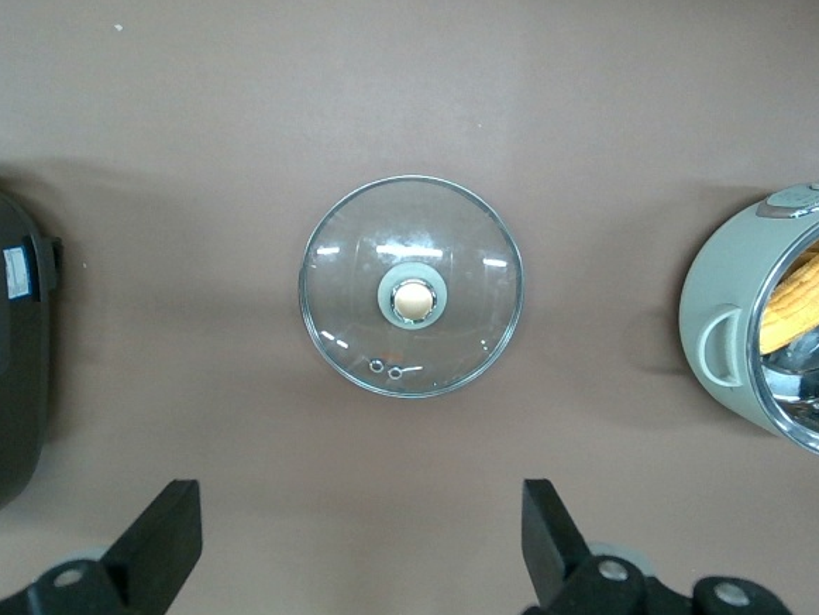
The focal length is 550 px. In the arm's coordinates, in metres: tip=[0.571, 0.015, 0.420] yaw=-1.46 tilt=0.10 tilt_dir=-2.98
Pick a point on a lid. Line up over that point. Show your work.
Lid: pixel (410, 275)
Going straight down, the gripper lands at: (385, 273)
Error right in the picture: about 0.026 m
Error up in the picture: about -0.002 m
Picture right, in the arm's axes = (cos(yaw), sin(yaw)) = (cos(-1.46), sin(-1.46)) = (0.111, -0.994)
Picture up, in the arm's axes = (-sin(yaw), cos(yaw)) = (0.994, 0.111)
Move = error right * picture right + error up * picture up = 0.026 * (0.111, -0.994) + (-0.002) * (0.994, 0.111) = (0.001, -0.026) m
New position = tip + move = (0.571, 0.015) + (0.001, -0.026) = (0.572, -0.011) m
Distance to move = sqrt(0.001^2 + (-0.026)^2) = 0.026 m
Lined up before the move (within 0.02 m)? 0.026 >= 0.02, so no
